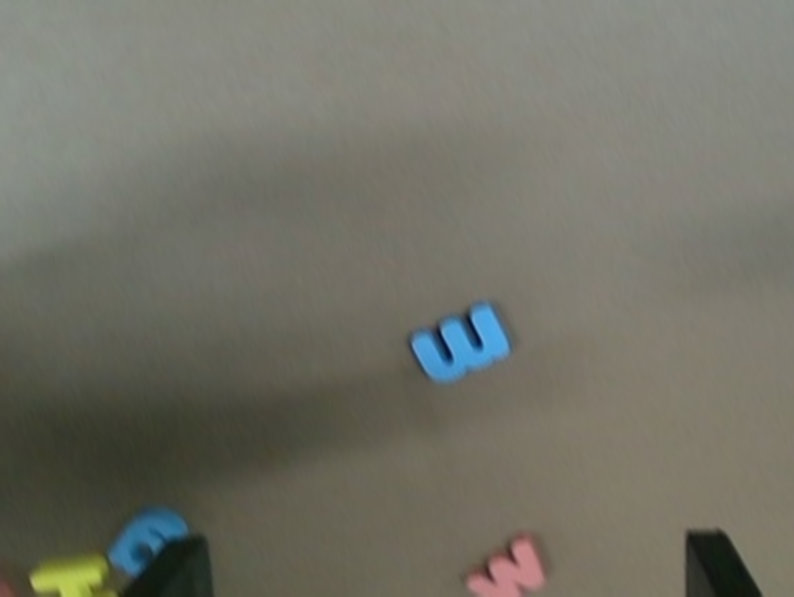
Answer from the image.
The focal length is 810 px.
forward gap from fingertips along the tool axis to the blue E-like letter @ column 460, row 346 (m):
0.17
